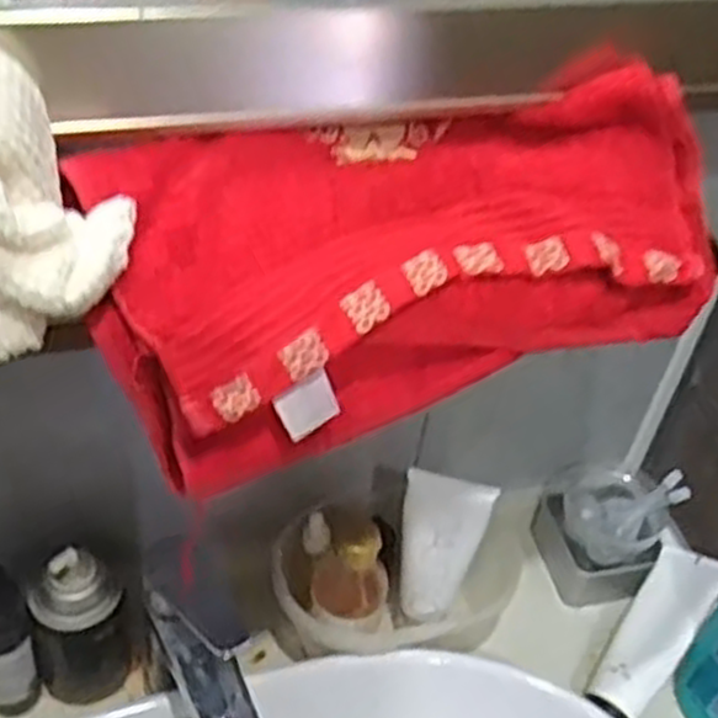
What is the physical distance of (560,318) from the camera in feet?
1.58

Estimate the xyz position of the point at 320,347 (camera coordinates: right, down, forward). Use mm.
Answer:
(-18, -5, 441)

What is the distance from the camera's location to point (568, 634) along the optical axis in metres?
0.78

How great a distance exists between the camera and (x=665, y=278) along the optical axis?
0.49m

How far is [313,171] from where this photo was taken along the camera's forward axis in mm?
470

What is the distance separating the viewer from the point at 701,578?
749 mm

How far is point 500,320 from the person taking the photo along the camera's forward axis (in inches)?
18.58

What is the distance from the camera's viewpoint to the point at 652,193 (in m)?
0.51

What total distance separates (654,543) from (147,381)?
0.52 meters

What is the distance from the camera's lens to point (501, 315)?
0.47 metres

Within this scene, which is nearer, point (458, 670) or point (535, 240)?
point (535, 240)

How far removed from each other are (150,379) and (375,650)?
340 mm

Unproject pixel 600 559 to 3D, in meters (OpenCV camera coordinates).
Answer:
(0.195, 0.162, 0.776)

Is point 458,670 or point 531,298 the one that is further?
point 458,670

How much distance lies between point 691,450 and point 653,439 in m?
0.04

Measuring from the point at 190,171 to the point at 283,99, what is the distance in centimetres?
18.6

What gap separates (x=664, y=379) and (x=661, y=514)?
113 millimetres

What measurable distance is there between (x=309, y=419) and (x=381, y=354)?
0.05 metres

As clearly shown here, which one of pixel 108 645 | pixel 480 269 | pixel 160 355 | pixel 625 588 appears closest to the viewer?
pixel 160 355

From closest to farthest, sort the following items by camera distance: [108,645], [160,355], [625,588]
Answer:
[160,355] → [108,645] → [625,588]

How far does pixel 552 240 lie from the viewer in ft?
1.57

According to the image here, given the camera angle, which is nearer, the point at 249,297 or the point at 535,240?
the point at 249,297

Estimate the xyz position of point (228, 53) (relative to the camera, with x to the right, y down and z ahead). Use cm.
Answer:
(-8.4, -19.6, 60.3)
